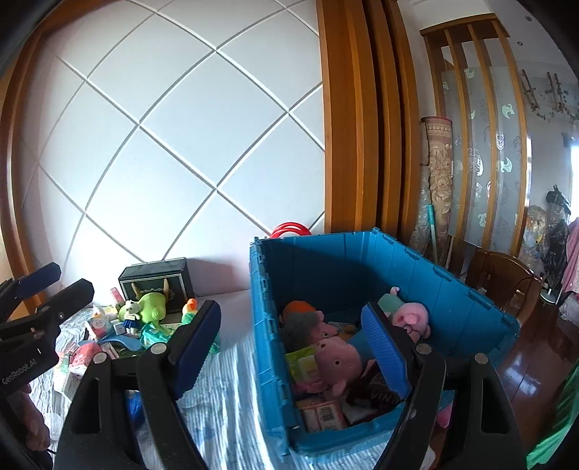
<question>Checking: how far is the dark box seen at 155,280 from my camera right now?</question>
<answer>It's roughly 70.3 cm from the lens.</answer>
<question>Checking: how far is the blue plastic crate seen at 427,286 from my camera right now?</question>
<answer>It's roughly 45.1 cm from the lens.</answer>
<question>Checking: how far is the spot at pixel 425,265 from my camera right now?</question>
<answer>It's roughly 46.2 cm from the lens.</answer>
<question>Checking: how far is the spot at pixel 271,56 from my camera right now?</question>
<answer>It's roughly 67.9 cm from the lens.</answer>
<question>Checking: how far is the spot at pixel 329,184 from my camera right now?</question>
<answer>It's roughly 85.5 cm from the lens.</answer>
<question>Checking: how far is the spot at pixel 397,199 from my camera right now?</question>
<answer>It's roughly 92.5 cm from the lens.</answer>
